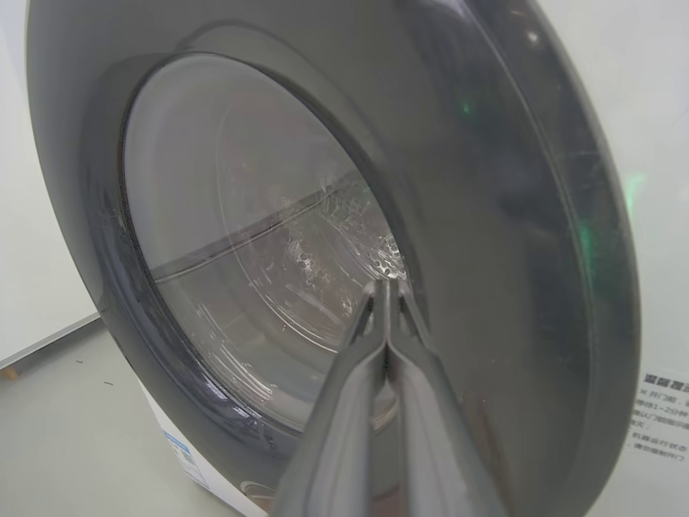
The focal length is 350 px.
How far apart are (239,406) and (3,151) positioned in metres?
0.837

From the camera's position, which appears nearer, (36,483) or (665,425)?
(665,425)

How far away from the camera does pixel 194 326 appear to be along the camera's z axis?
0.347 m

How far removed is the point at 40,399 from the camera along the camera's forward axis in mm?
809

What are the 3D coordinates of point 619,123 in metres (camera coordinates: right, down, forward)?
(0.104, -0.051, 0.128)

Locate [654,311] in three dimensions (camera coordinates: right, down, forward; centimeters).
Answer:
(12.7, 2.2, 13.3)

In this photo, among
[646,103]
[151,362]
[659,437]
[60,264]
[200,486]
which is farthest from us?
[60,264]

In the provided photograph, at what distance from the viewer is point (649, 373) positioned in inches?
5.47

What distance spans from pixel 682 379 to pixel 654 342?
1.9 centimetres

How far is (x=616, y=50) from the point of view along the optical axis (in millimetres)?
119

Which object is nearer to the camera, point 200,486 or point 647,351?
point 647,351

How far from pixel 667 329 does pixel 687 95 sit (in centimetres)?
8.8

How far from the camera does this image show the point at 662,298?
12.9cm

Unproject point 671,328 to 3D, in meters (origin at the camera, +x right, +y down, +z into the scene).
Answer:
(0.132, 0.028, 0.128)

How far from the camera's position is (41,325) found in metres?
0.894

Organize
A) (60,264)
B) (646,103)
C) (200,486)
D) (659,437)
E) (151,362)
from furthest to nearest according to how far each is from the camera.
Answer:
(60,264), (200,486), (151,362), (659,437), (646,103)

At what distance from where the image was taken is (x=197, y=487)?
1.886ft

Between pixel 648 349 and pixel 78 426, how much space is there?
0.948 meters

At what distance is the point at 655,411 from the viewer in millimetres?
141

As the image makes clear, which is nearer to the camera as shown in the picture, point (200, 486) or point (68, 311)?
point (200, 486)

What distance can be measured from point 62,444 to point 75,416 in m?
0.075

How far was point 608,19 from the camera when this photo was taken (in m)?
0.118

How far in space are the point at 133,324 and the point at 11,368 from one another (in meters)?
0.934
